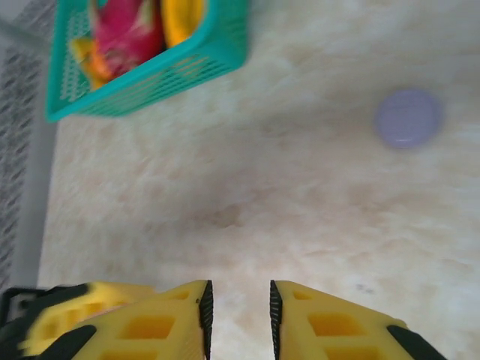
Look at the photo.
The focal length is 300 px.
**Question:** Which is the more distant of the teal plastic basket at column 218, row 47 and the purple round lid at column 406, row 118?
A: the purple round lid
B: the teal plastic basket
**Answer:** B: the teal plastic basket

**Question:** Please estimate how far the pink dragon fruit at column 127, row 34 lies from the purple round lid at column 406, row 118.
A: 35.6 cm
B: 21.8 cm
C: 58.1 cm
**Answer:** A: 35.6 cm

